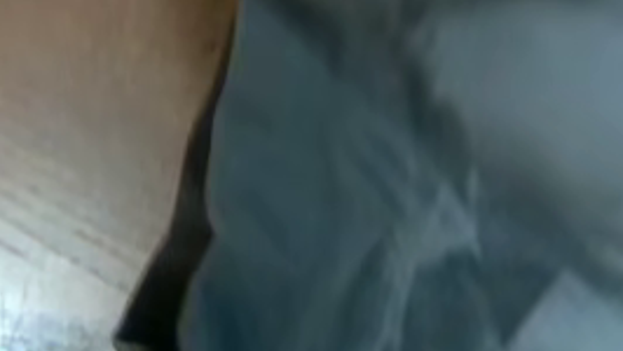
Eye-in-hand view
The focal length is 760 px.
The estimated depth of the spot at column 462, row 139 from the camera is 25.1 cm.
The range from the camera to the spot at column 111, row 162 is 26.1 cm.
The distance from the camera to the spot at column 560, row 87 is 25.9 cm.
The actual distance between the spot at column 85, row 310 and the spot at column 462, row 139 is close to 14.2 cm.
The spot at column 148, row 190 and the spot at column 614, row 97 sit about 15.9 cm from each other.
